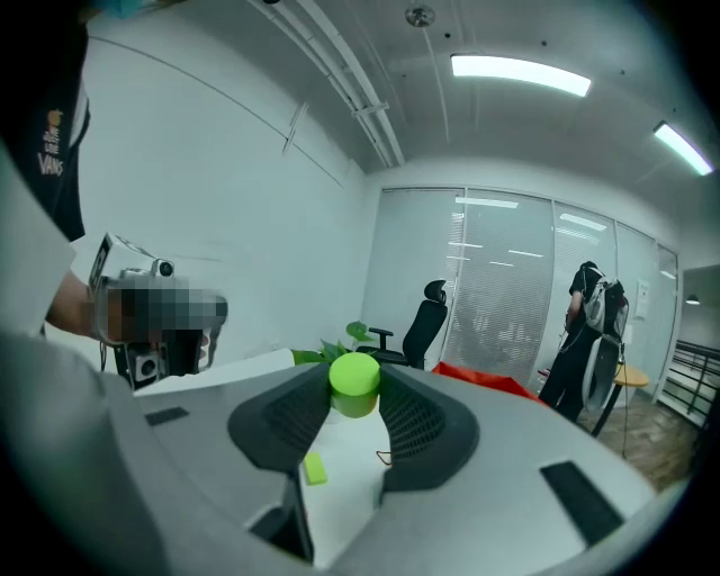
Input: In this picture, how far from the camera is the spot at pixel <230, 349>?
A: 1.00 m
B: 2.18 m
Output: A
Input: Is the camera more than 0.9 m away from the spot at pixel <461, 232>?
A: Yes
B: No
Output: A
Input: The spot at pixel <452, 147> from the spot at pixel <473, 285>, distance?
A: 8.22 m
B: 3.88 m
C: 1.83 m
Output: C
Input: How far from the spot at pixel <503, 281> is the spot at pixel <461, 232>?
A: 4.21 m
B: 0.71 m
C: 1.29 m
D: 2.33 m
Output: B
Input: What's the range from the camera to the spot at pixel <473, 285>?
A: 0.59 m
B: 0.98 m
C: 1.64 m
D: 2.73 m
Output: C
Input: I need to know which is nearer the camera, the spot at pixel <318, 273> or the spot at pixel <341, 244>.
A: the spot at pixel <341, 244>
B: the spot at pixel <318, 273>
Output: B
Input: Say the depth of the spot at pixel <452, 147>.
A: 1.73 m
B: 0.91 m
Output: A
